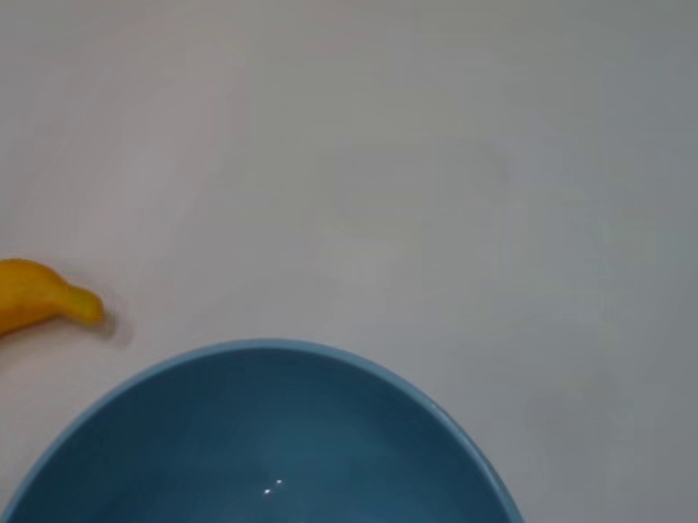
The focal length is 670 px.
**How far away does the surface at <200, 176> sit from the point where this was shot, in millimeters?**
about 374mm

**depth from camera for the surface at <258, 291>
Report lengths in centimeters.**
about 33.4cm

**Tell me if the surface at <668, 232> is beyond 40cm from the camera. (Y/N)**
N

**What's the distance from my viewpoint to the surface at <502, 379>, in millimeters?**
about 297mm

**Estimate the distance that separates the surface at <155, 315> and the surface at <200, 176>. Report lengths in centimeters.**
about 8.4cm

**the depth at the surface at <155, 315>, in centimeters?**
about 33.7cm

